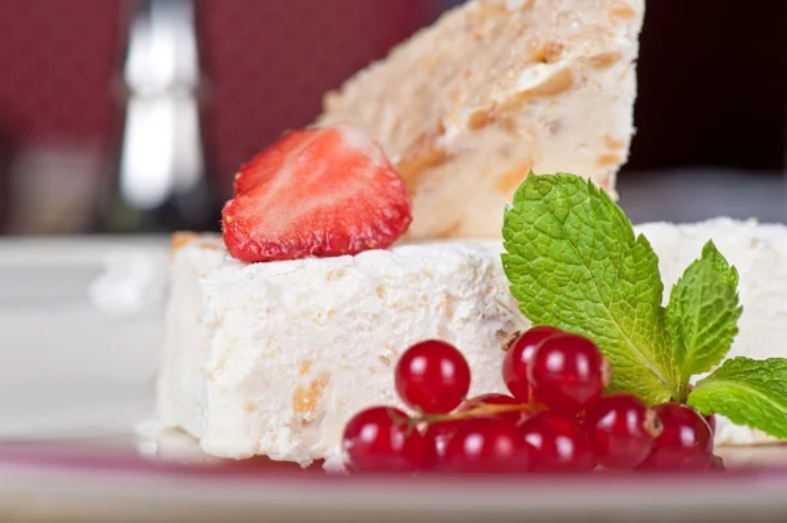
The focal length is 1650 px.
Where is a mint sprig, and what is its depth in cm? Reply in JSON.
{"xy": [589, 278], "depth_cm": 20.0}
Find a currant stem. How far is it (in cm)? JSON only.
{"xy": [476, 413], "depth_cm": 17.9}
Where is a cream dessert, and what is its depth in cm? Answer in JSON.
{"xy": [315, 338], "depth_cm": 20.5}
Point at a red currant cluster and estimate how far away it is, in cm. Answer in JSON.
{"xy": [524, 418], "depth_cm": 18.0}
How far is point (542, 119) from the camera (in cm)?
22.0
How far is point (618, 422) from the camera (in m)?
0.179
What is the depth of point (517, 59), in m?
0.221
